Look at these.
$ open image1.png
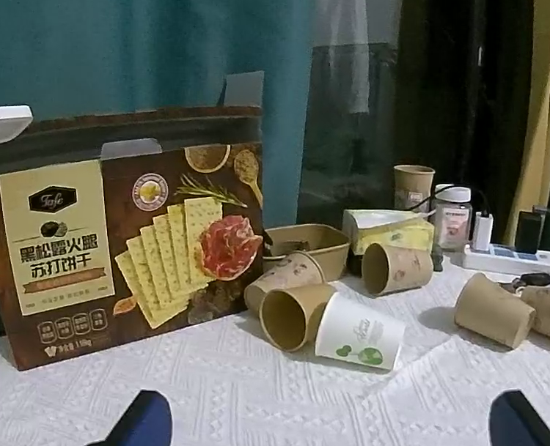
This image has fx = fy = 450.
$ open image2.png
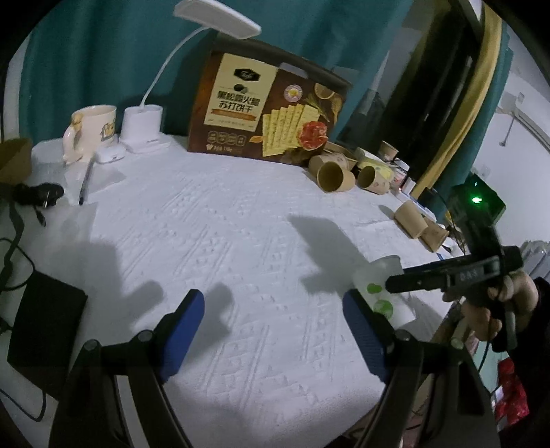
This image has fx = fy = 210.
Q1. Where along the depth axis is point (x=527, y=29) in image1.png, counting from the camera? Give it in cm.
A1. 101.4

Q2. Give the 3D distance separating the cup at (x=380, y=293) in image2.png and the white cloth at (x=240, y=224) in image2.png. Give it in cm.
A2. 20.4

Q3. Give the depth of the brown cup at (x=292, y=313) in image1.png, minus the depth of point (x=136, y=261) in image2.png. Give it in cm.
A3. 32.2

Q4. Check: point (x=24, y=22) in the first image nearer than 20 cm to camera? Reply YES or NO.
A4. NO

